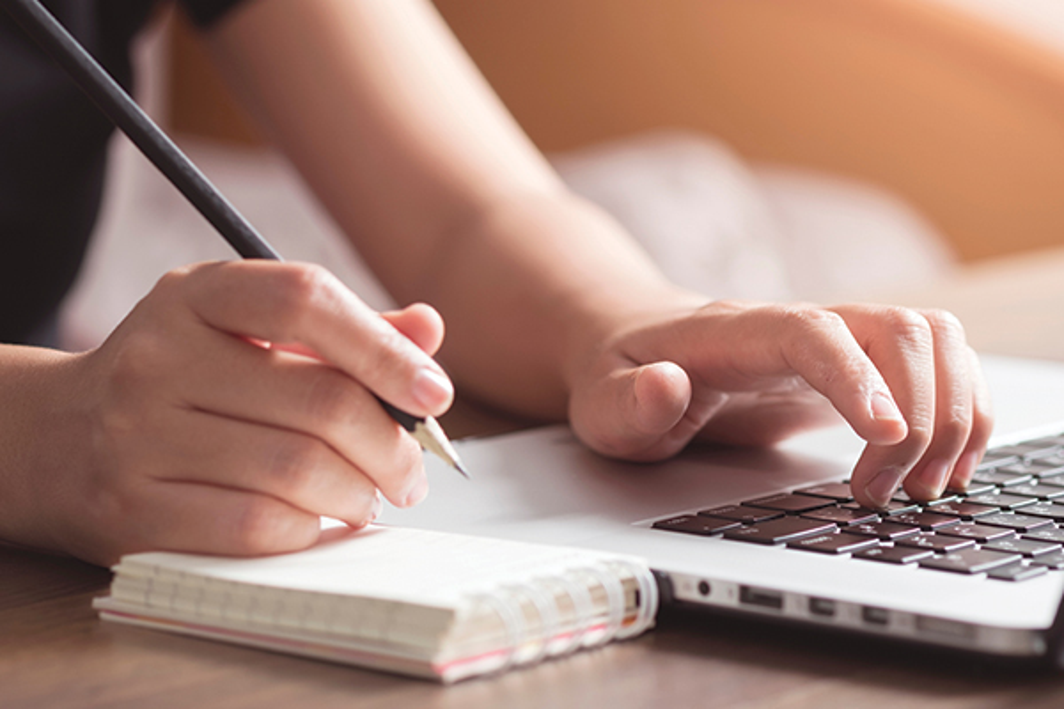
Operator: From where this photo was taken, how far away is the notepad? Measure in centimetres. Roughly is fine. Number only.
Robot: 30
Operator: The keyboard key at (x=779, y=530) and the notepad at (x=398, y=599): distance? Measure in centimetres. Roughly is fine. Number only.
Robot: 10
Operator: Pixel (x=655, y=596) to pixel (x=158, y=527), how far? Measure in centimetres. Roughly is fine. Number only.
Robot: 11
Operator: Range to the keyboard key at (x=779, y=530)? Measure in centimetres. Roughly is fine. Number only.
Robot: 36
Operator: What depth does the camera see pixel (x=206, y=534) at? Measure in centimetres. Roughly is fine. Number only.
Robot: 34
